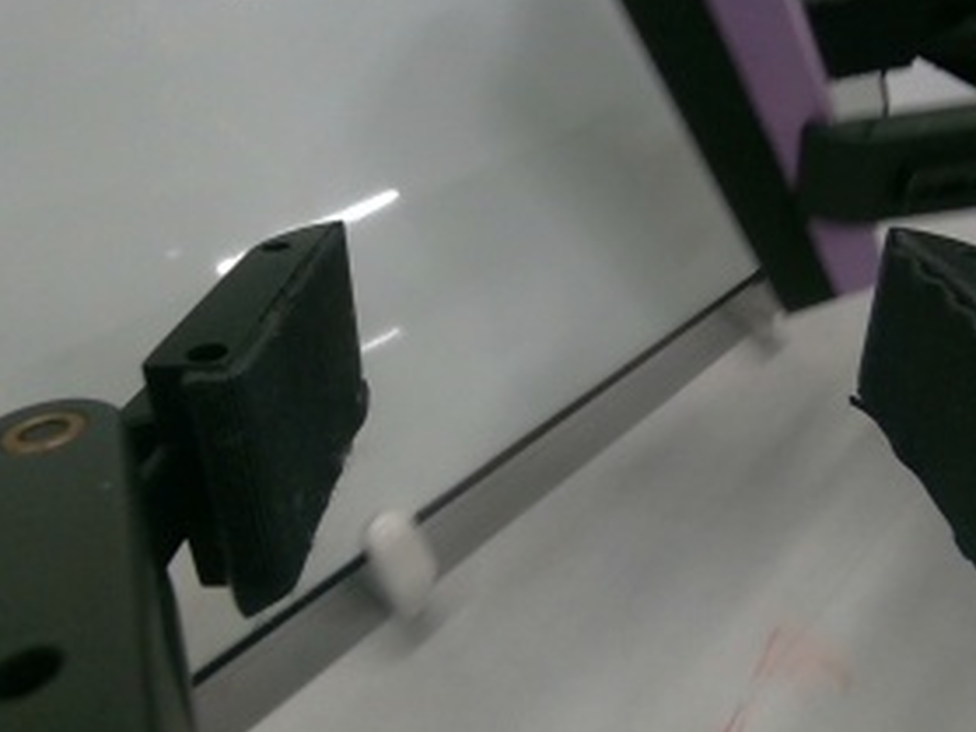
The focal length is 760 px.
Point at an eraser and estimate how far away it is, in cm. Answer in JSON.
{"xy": [743, 85], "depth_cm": 14.8}
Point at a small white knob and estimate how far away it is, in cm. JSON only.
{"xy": [404, 558], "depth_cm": 17.8}
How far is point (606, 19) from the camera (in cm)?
22.0
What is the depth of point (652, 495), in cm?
23.7
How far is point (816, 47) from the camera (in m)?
0.199
